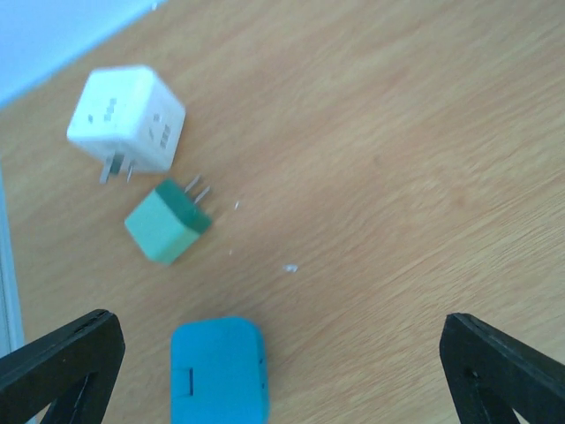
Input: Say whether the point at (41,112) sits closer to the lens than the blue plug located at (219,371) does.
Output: No
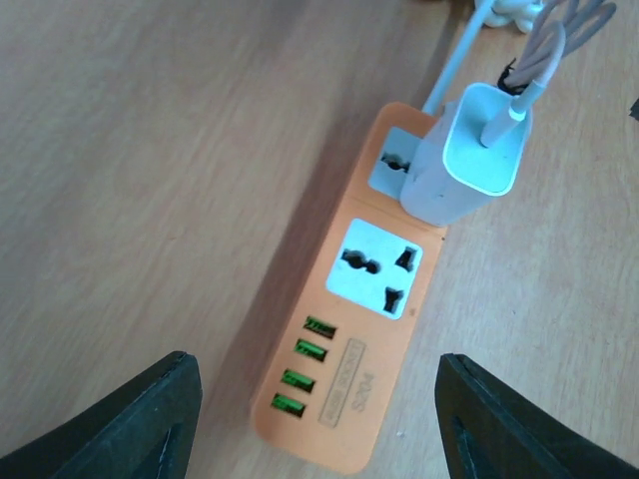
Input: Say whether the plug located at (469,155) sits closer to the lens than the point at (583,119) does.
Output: Yes
